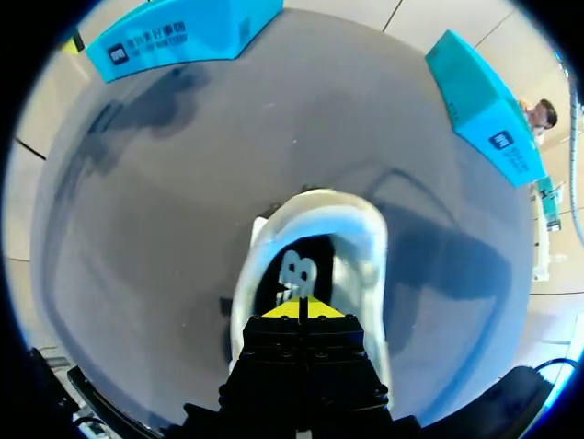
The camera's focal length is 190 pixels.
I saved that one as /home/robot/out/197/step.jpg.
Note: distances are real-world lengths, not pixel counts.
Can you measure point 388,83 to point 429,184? Looks like 0.188 metres.
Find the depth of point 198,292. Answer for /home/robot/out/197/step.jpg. 0.166 metres, roughly.
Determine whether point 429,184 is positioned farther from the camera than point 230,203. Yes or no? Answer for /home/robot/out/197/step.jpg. yes
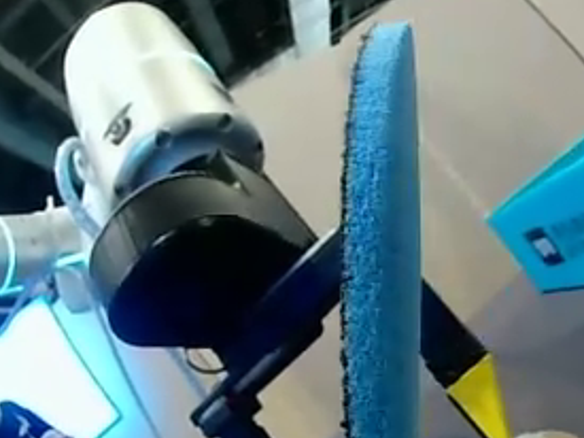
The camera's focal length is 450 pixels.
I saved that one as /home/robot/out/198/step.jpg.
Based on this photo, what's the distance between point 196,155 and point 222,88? Straight line: 0.055 metres.
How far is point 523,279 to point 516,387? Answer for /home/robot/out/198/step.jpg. The distance is about 0.394 metres.
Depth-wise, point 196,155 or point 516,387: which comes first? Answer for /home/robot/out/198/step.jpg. Point 196,155, by the look of it.
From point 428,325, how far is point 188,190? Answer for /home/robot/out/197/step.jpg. Straight line: 0.340 metres.
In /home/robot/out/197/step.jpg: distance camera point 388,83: The camera is 0.241 metres from point 388,83.
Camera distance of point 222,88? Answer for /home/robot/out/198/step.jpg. Somewhere near 0.257 metres.
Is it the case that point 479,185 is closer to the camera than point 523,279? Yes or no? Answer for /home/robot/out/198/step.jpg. no
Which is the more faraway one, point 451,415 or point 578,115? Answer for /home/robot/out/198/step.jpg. The farther one is point 578,115.
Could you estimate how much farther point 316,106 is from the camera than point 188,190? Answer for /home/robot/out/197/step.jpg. Close to 0.032 metres.
